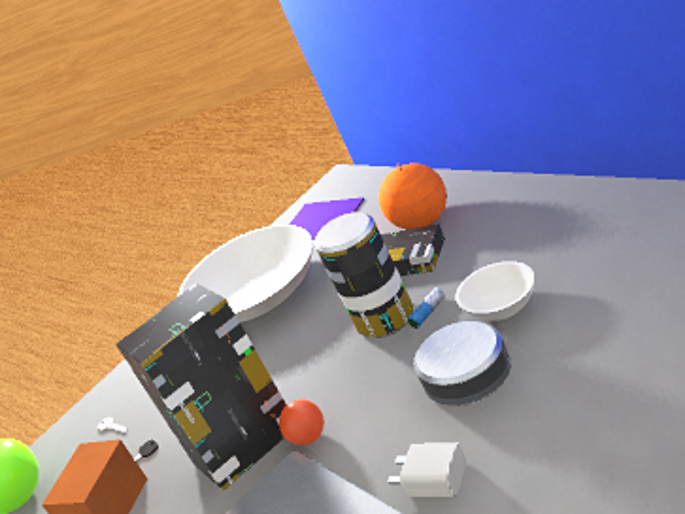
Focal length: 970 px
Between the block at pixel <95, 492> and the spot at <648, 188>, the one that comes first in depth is the block at pixel <95, 492>.
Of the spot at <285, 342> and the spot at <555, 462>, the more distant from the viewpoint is the spot at <285, 342>.
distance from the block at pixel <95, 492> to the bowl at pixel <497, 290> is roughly 444 millimeters
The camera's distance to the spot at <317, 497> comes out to 848 millimeters.
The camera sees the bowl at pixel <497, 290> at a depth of 1003 millimeters.
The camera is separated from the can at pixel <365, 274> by 979 millimeters.
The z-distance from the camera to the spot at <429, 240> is 1101 millimeters.
